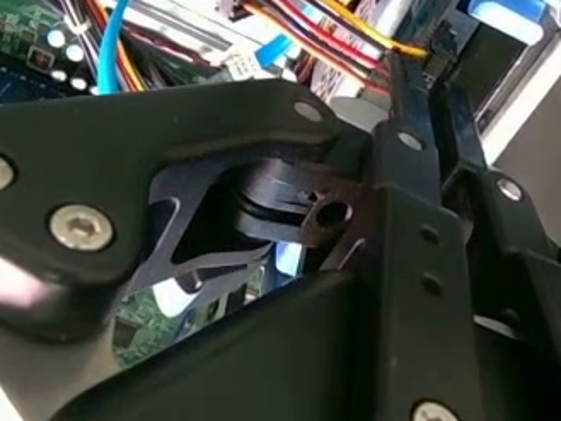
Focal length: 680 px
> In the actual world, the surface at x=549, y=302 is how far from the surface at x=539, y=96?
8.2 centimeters
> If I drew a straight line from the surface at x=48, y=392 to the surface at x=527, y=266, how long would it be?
6.4 centimeters
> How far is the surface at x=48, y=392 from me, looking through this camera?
7.2 centimeters
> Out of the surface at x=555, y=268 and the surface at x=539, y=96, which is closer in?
the surface at x=555, y=268
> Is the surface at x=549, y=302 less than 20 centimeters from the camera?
yes
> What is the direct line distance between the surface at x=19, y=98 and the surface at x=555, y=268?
26.7 centimeters
